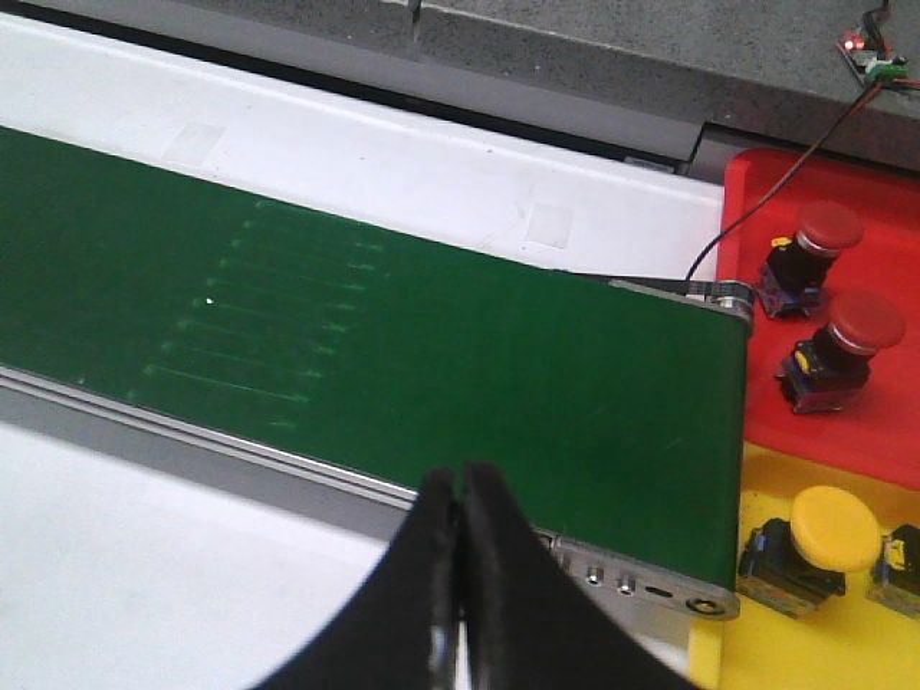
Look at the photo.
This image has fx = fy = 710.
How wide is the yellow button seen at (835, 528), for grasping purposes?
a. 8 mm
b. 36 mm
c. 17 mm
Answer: b
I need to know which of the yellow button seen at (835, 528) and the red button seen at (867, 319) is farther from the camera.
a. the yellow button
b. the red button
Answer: b
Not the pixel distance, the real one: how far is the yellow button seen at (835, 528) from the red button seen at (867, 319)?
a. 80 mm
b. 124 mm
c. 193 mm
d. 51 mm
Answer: b
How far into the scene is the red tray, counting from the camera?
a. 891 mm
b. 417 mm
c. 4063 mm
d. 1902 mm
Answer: b
